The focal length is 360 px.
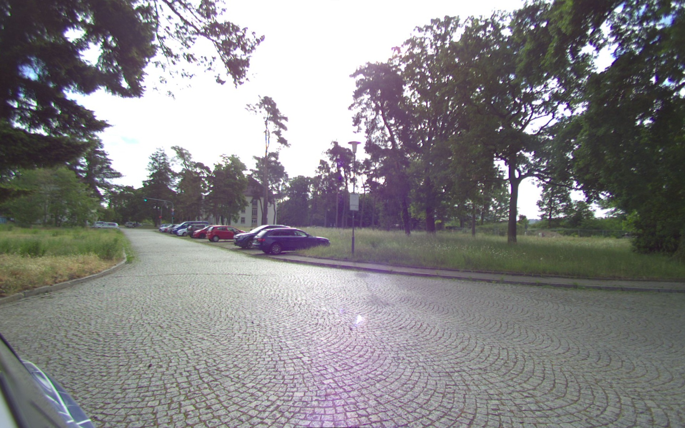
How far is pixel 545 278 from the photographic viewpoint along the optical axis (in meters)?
11.8

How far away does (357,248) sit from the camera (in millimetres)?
16643

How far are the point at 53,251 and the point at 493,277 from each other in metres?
18.0

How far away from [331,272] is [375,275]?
4.95 ft

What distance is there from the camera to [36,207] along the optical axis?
5507 centimetres

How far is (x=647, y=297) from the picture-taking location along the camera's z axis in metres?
8.91

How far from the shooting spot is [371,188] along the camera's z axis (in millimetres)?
79300

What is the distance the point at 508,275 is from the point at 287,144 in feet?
157

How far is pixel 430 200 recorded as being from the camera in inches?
1639

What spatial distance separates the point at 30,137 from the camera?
27.8ft

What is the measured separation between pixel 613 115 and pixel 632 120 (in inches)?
54.6

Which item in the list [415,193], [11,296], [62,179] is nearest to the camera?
[11,296]

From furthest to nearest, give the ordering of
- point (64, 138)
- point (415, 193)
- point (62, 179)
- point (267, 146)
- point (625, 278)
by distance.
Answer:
point (62, 179) → point (267, 146) → point (415, 193) → point (625, 278) → point (64, 138)

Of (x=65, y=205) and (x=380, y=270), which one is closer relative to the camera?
(x=380, y=270)

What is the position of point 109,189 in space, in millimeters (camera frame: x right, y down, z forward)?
(-50932, -4958, 79576)

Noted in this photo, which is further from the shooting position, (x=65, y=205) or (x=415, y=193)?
(x=65, y=205)

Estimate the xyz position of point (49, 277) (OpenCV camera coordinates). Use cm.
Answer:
(-704, 155, 872)

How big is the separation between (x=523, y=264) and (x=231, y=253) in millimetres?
15816

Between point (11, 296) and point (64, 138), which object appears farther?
point (64, 138)

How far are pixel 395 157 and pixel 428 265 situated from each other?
2504 centimetres

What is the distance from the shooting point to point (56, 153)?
8.79m

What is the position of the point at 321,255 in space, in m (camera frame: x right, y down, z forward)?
(-0.76, 2.02, 17.35)

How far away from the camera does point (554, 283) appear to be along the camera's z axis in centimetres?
1073
